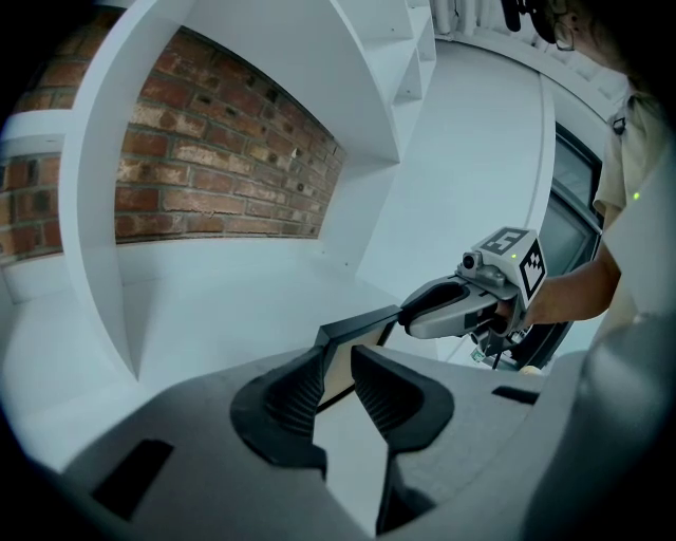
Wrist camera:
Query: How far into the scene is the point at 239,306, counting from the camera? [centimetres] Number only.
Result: 28.8
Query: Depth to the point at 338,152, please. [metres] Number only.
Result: 0.697
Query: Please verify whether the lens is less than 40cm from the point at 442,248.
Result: No.
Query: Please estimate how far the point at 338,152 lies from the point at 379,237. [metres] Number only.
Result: 0.490
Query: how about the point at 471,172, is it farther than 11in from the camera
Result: Yes.
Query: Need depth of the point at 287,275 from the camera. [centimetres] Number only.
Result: 49.1
